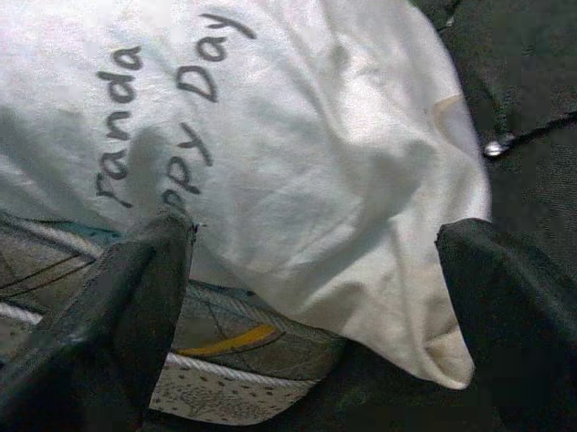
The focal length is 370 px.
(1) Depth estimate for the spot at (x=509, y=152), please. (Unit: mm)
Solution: 235 mm
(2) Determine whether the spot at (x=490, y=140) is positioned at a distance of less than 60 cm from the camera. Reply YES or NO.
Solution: YES
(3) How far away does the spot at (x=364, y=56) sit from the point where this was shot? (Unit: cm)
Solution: 21.5 cm
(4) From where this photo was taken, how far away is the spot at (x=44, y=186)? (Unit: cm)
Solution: 20.1 cm
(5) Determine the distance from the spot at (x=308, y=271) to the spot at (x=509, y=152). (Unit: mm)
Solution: 151 mm
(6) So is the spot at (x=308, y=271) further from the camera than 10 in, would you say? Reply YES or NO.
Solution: NO
